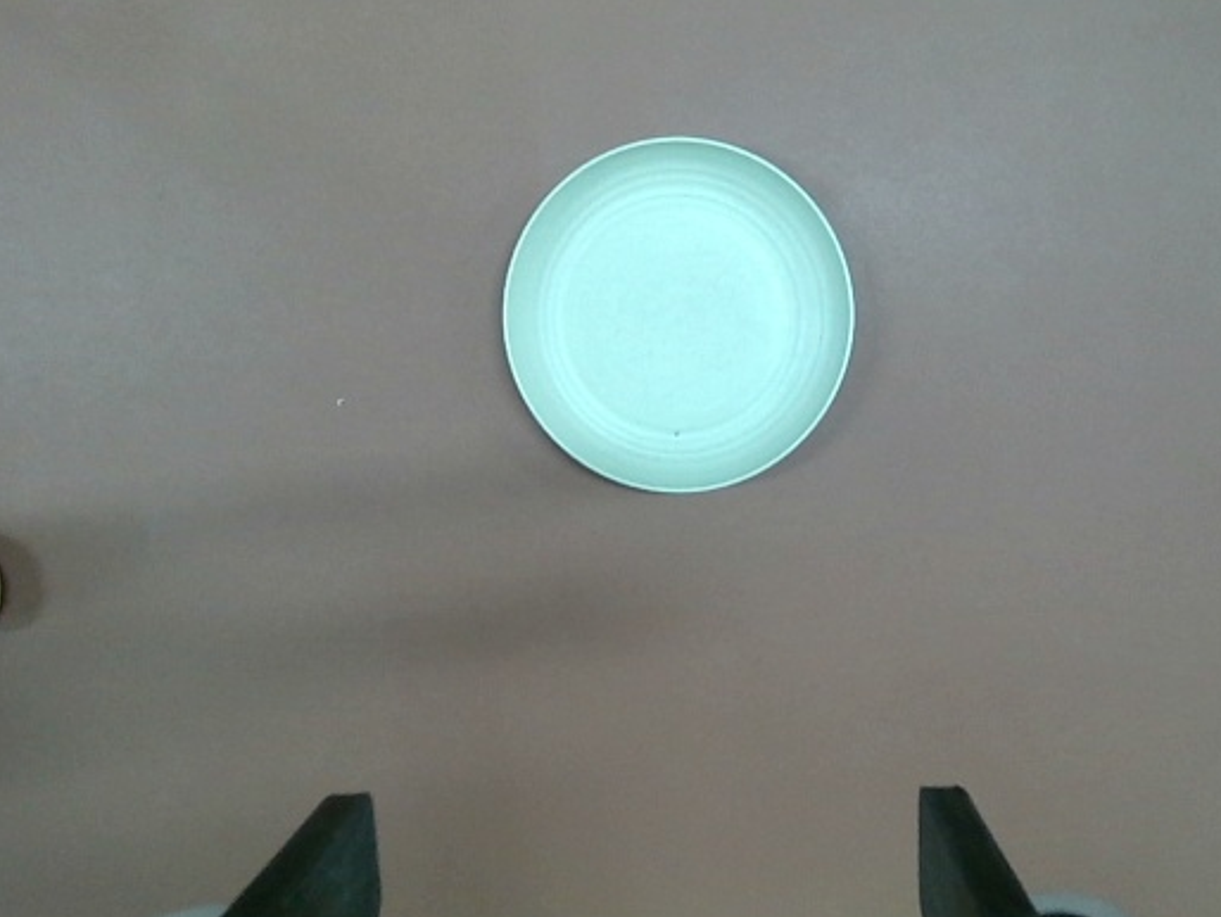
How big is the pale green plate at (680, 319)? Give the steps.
True size: about 22.4 cm
Opposite edges: (678, 138), (678, 490)
Size in pixels = 490 - 138 = 352 px
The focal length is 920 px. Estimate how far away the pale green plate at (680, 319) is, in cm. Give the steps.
Distance = focal length * true size / size in pixels = 920 * 22.4 / 352 = 58.5 cm
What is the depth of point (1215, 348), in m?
0.62
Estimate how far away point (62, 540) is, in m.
0.63
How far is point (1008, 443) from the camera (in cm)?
62.6
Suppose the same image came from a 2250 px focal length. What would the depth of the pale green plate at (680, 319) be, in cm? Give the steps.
Distance = focal length * true size / size in pixels = 2250 * 22.4 / 352 = 143.2 cm
